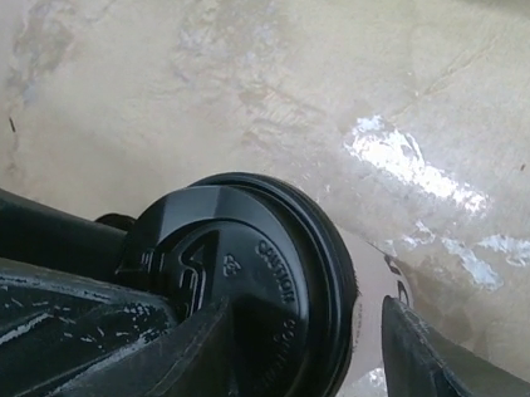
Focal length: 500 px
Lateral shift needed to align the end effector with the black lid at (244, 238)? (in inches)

0.7 in to the left, approximately.

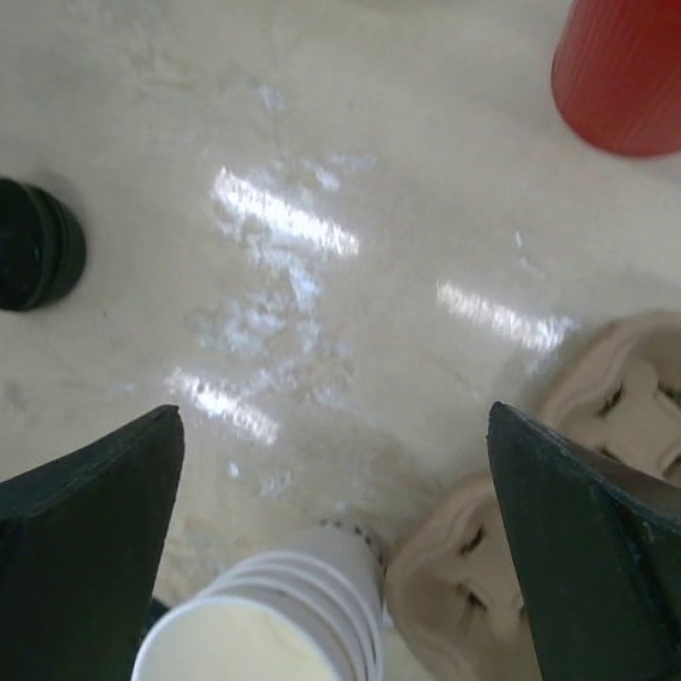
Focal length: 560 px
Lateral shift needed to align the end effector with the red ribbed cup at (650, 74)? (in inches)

5.5 in to the right, approximately.

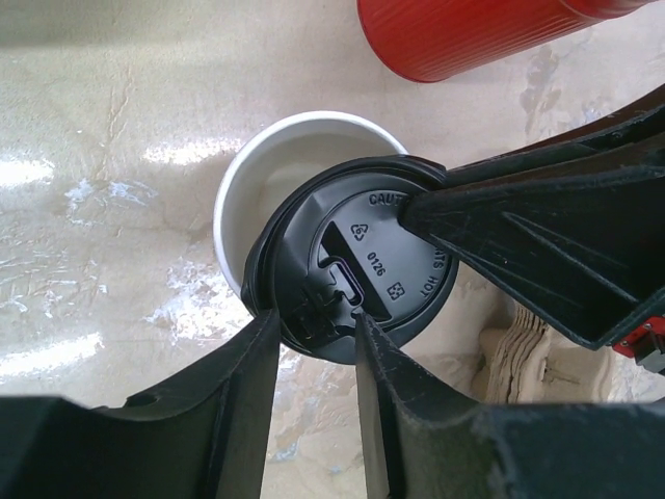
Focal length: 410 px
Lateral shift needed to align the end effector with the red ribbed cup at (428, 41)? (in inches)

2.4 in to the right, approximately.

